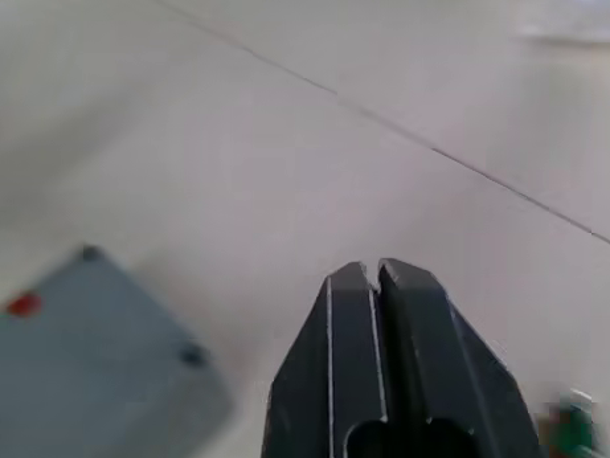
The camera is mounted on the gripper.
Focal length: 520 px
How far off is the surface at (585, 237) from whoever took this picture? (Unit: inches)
9.4 inches.
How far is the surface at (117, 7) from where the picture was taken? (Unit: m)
0.403 meters.
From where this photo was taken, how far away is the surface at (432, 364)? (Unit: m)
0.064 meters.
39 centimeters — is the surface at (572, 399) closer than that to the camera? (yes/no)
Yes.
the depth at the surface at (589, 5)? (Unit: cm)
33.8 centimeters.
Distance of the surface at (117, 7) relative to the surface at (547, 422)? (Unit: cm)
39.8 centimeters.
